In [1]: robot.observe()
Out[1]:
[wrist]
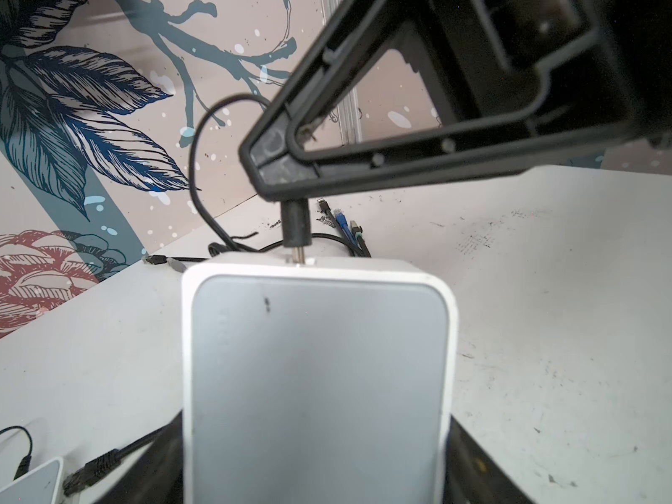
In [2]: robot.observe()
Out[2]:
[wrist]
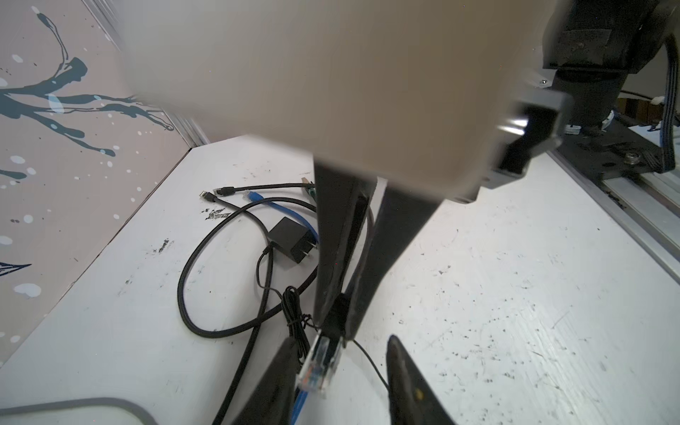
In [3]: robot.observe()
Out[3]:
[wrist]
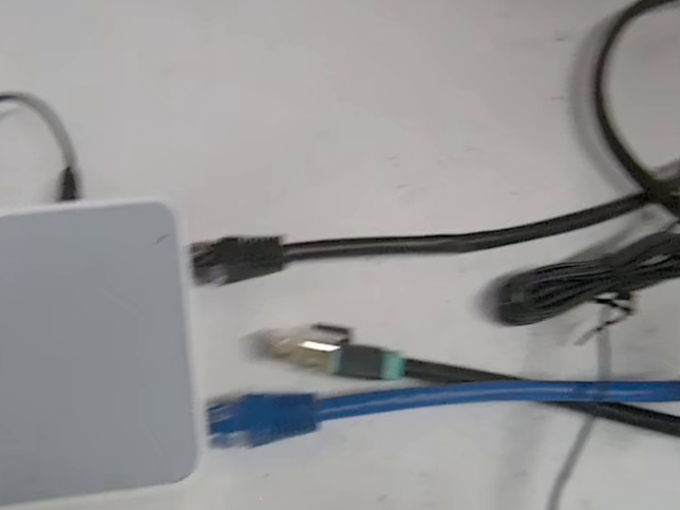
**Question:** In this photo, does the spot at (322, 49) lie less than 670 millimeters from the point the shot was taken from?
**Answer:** Yes

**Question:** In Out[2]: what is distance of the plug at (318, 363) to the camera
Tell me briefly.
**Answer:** I'd say 96 millimeters.

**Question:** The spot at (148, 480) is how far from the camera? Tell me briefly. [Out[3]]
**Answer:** It's 182 millimeters away.

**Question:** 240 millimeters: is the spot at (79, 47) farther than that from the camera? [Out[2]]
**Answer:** Yes

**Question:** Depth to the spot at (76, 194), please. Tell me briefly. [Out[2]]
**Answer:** I'd say 441 millimeters.

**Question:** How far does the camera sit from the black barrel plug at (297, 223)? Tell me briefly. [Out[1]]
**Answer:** Depth: 77 millimeters.

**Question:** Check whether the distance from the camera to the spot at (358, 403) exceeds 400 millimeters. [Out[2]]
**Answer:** No

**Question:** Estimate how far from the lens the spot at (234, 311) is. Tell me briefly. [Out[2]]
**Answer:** About 266 millimeters.

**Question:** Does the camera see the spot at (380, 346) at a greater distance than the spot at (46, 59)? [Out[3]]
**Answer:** No

